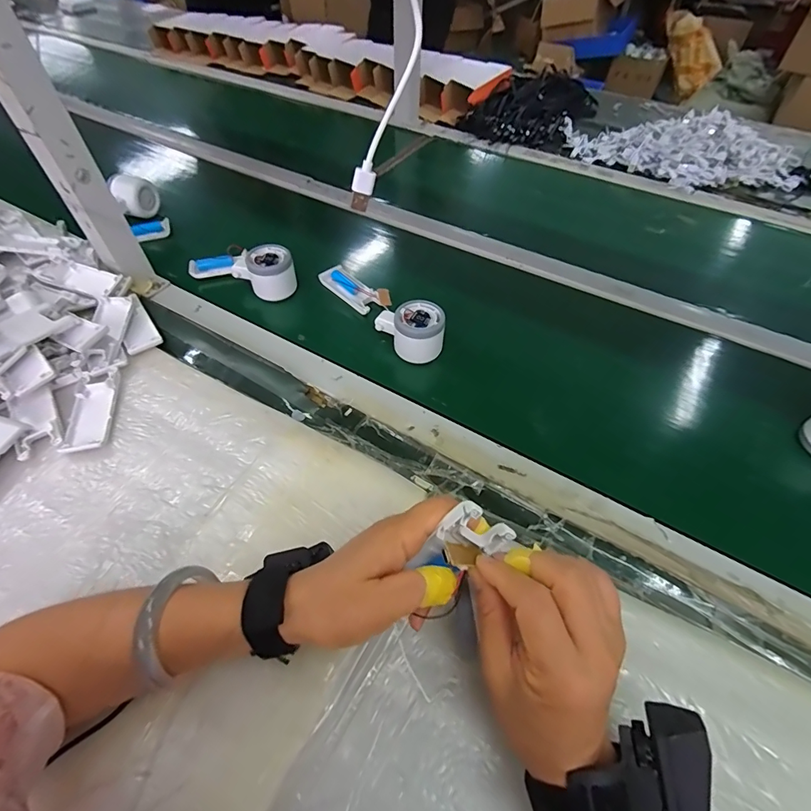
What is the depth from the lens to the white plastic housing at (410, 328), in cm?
51.0
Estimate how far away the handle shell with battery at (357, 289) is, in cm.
58.6
